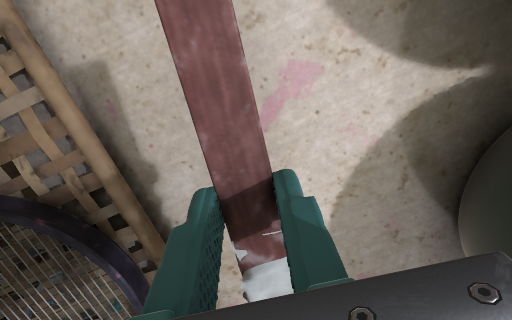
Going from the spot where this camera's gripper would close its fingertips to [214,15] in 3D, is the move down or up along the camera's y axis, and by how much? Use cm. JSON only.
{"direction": "up", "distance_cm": 7.3}

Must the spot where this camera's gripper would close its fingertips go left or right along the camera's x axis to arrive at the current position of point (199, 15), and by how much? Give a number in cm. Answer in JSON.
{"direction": "left", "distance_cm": 1.8}

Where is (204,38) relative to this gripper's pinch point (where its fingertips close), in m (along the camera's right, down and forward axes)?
(-0.016, -0.065, -0.028)

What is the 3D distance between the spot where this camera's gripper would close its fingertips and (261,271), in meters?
0.040

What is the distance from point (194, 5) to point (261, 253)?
116 mm

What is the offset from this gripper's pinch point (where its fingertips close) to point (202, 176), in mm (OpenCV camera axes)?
(-51, -1, 168)

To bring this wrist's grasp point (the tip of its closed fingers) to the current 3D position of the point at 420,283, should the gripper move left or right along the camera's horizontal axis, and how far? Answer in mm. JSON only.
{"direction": "right", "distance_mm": 34}

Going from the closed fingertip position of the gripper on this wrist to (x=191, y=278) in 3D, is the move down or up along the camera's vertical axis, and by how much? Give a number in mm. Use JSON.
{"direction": "down", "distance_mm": 18}

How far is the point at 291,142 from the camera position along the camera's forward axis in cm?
31.1

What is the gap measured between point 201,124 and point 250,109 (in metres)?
0.022

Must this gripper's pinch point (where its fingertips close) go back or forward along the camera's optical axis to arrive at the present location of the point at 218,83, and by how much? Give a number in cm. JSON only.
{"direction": "back", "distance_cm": 2.2}

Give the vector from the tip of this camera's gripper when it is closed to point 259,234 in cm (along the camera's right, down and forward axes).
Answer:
(0.6, 1.9, 0.3)

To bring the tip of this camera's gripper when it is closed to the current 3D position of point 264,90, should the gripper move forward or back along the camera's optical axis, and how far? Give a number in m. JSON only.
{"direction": "forward", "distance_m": 0.142}

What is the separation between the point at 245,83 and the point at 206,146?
0.032 m

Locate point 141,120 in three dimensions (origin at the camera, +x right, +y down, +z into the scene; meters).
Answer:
(-0.109, -0.038, 0.299)

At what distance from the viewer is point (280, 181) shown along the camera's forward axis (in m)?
0.136

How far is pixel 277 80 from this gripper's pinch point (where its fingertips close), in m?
0.168

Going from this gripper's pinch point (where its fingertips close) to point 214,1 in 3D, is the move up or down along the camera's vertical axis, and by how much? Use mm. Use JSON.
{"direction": "up", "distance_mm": 78}

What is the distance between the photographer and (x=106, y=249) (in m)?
0.303

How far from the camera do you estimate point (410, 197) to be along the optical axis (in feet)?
1.100
